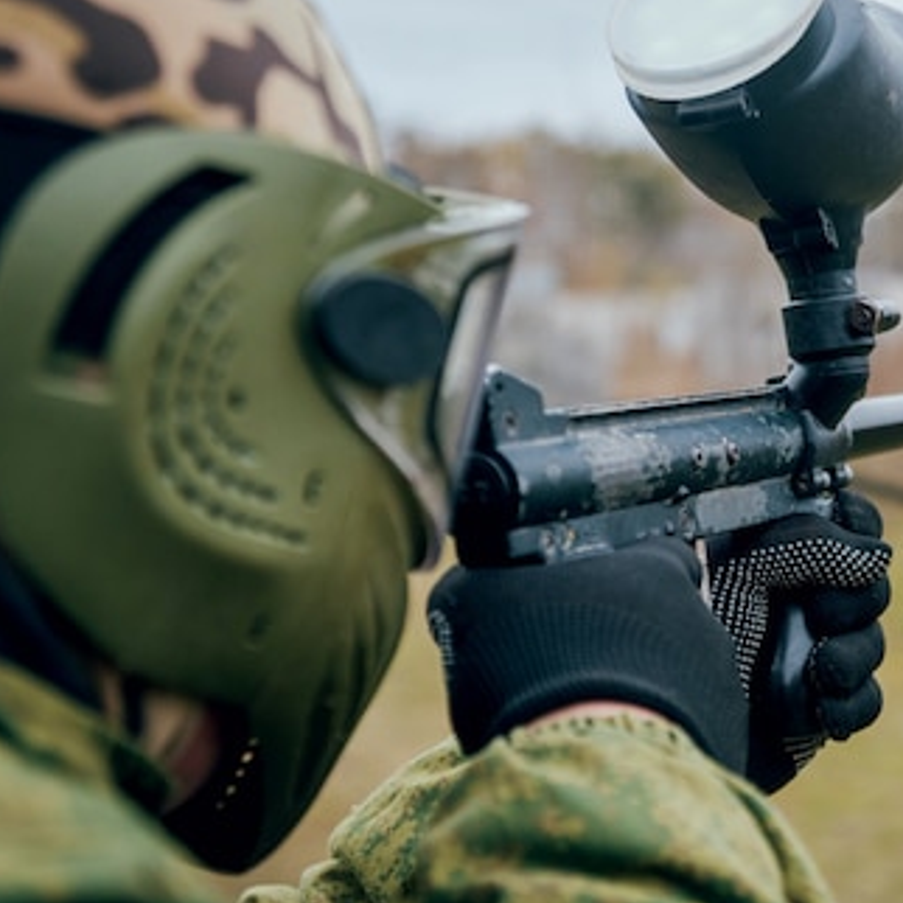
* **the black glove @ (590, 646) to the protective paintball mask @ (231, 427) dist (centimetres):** 18.5
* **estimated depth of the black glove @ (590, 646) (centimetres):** 105.6
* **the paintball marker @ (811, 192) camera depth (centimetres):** 137.6
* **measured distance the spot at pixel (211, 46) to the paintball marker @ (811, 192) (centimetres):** 47.4
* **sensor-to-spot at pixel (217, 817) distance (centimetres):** 102.4
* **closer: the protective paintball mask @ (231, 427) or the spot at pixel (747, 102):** protective paintball mask @ (231, 427)
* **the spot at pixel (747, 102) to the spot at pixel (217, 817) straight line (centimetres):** 45.8
